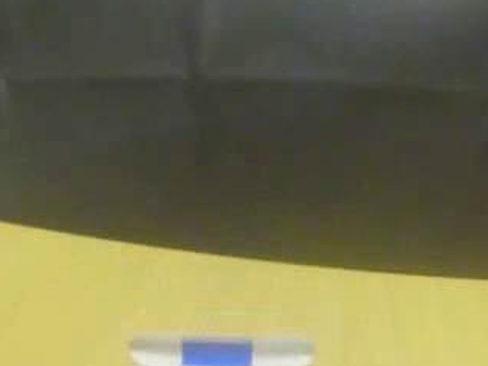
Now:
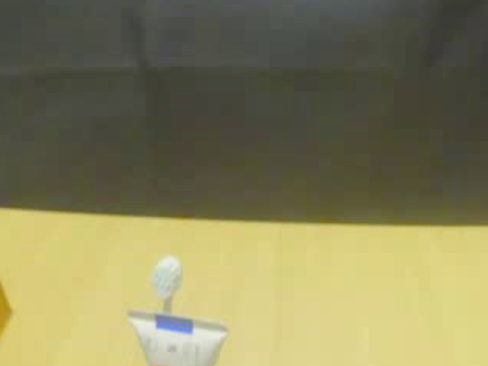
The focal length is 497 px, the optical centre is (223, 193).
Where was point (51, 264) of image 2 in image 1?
[71, 294]
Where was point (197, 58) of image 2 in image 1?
[264, 67]
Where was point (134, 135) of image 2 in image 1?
[182, 155]
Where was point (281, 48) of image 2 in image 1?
[362, 61]
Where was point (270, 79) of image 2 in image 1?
[348, 97]
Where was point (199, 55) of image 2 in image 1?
[266, 64]
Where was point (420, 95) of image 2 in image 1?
out of view
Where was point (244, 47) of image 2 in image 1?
[319, 57]
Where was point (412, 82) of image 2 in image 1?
out of view
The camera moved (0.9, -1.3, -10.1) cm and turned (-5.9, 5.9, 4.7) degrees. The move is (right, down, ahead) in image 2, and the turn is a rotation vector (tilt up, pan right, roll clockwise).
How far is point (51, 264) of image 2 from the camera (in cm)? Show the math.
Same point in image 1: (71, 294)
Lens distortion: too large to triangulate
Depth ~ 48.9 cm
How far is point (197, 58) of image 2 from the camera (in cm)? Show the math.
Same point in image 1: (264, 67)
Lens distortion: too large to triangulate
Depth ~ 58.5 cm
